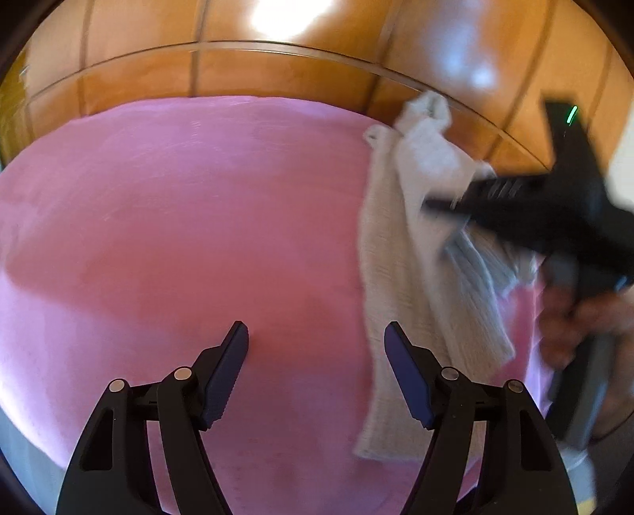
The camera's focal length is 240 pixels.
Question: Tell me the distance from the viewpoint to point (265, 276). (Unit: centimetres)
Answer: around 16.3 centimetres

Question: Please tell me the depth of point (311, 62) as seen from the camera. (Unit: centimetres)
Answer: around 37.4 centimetres

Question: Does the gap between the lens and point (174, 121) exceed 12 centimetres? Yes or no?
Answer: yes

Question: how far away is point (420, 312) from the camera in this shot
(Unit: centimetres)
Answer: around 16.6 centimetres

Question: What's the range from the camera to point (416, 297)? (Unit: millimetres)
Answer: around 175 millimetres

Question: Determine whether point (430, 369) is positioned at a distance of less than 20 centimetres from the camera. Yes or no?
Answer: yes

